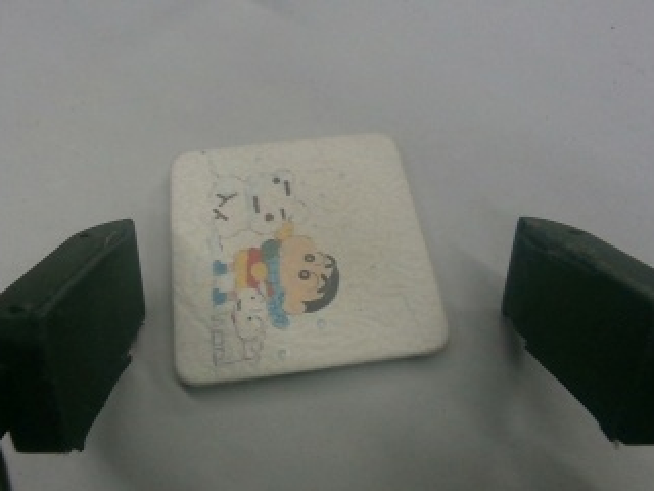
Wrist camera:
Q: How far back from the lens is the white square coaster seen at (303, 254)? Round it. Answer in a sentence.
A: The camera is 10 cm from the white square coaster seen at (303, 254).
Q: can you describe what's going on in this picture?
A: a pale, square piece with rounded corners lies on a plain light surface, with a dark gripper jaw on either side of it. it has a cartoon printed on it, showing a dark-haired kid in a blue scarf beside what look like snowman figures. nothing else is really in view.
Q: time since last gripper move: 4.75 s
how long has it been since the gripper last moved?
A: it's been 4.75 s since the gripper last moved.
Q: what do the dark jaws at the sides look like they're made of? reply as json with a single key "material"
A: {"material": "plastic or rubber"}
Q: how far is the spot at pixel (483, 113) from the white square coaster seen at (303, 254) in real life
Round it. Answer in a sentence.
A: They're about 7 cm apart.
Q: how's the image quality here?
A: dim, soft and a bit grainy
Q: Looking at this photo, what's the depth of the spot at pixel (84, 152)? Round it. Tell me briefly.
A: Looks like 11 cm.
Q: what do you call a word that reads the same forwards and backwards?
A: a palindrome
